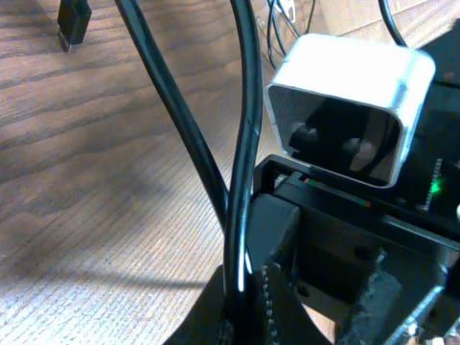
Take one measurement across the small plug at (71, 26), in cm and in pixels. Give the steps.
Actual span ≈ 1.4 cm
Opposite edges: (59, 26), (86, 26)
Apparent span = 86 − 59 = 27 px
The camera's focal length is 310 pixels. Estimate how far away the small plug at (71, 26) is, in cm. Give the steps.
Distance = focal length × actual span / apparent span = 310 × 1.4 / 27 = 16.1 cm
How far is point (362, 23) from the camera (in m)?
0.785
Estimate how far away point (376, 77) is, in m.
0.078
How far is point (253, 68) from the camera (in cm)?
8.9
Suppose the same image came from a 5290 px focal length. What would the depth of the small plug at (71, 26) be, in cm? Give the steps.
Distance = focal length × actual span / apparent span = 5290 × 1.4 / 27 = 274.3 cm
